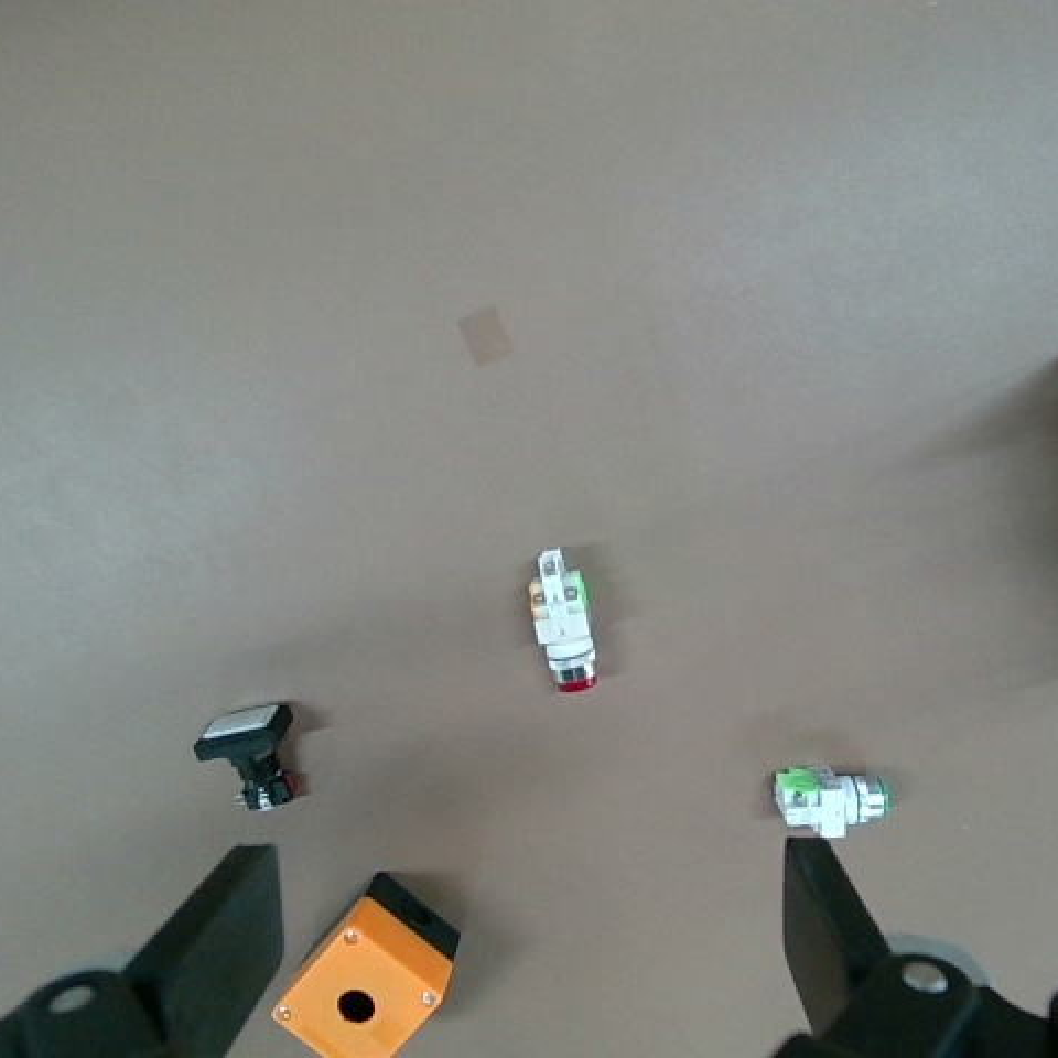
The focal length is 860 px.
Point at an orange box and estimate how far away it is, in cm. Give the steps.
Position in the image: (366, 984)
Endpoints: (325, 941), (422, 1021)
Span in the image = √((422 - 325)² + (1021 - 941)²) = 126 px
Actual span ≈ 7.4 cm
Distance = focal length × actual span / span in the image = 860 × 7.4 / 126 = 50.5 cm
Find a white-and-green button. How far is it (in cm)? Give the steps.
Position in the image: (834, 794)
Endpoints: (776, 803), (889, 803)
Span in the image = 889 - 776 = 113 px
Actual span ≈ 6.7 cm
Distance = focal length × actual span / span in the image = 860 × 6.7 / 113 = 51.0 cm
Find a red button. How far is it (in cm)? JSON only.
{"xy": [565, 627], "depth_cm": 49.0}
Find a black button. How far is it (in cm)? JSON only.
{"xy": [250, 748], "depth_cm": 50.8}
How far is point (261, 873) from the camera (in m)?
0.14
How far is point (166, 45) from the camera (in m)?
0.48
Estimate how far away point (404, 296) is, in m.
0.50
